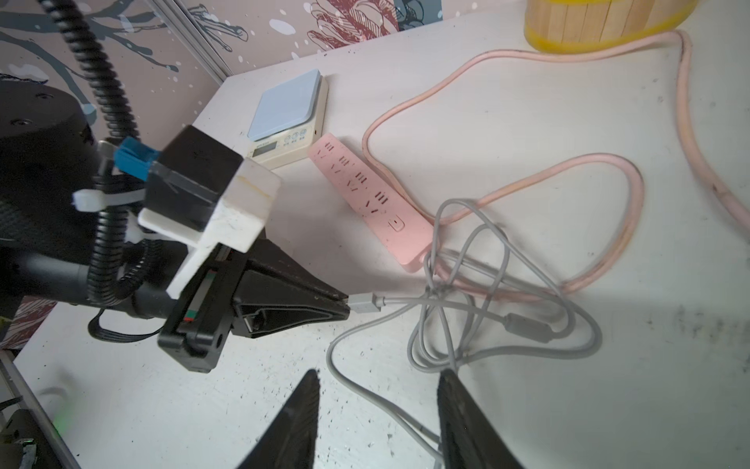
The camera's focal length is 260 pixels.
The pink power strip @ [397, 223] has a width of 4.2 cm.
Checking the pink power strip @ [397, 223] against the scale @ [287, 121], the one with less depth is the pink power strip.
